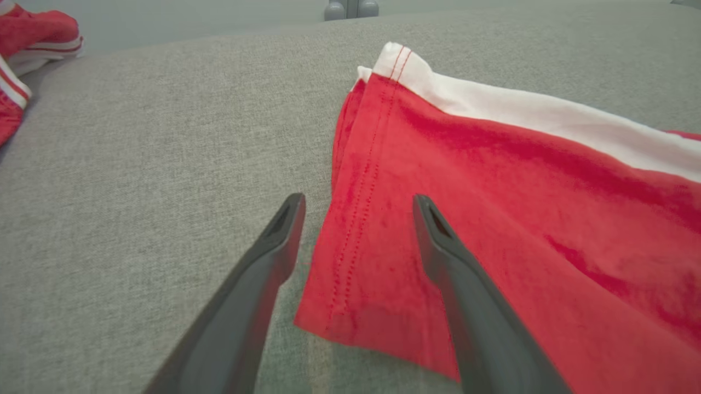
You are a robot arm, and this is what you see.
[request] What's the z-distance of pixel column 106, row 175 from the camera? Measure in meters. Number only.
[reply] 0.139
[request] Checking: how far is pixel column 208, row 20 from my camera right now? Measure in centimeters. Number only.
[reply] 45.0
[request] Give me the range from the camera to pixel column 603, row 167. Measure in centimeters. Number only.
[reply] 13.3
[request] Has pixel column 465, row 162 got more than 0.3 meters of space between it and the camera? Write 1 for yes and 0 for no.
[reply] 0
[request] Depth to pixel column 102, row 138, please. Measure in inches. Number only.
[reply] 6.0
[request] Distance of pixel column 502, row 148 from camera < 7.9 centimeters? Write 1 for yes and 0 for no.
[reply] 0
